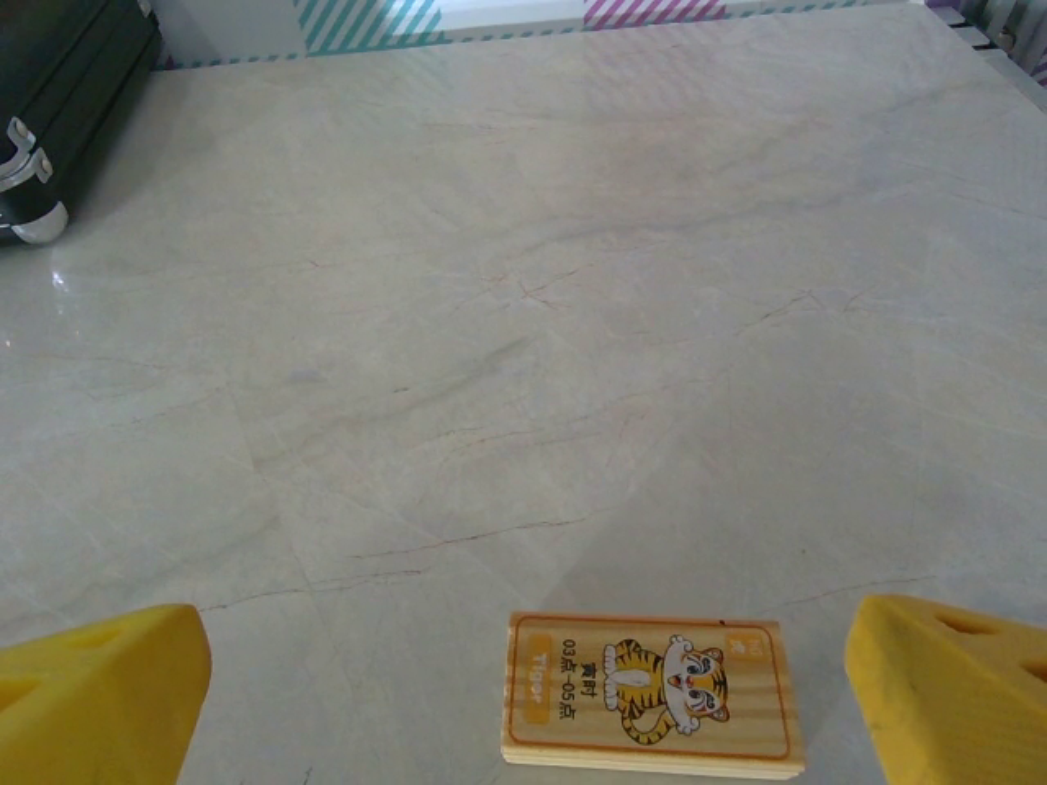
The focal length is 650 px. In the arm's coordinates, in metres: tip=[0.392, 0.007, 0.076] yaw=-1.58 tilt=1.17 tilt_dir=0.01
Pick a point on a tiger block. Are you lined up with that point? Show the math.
Tiger block: pixel (651, 687)
Where the gripper would land if it went straight down: (540, 730)
Offset right in the image ≈ 0.024 m
Offset up in the image ≈ 0.007 m
Image right, in the arm's axes = (cos(yaw), sin(yaw)) = (cos(-1.58), sin(-1.58)) = (-0.009, -1.000)
Image up, in the arm's axes = (-sin(yaw), cos(yaw)) = (1.000, -0.009)
Move = offset right · image right + offset up · image up = 0.024 · (-0.009, -1.000) + 0.007 · (1.000, -0.009) = (0.007, -0.024) m
Target = tip + move = (0.392, 0.007) + (0.007, -0.024) = (0.399, -0.017) m
Length of the move = √(0.007² + (-0.024)²) = 0.025 m
Lined up (within 0.02 m)? 0.025 ≥ 0.02, so no
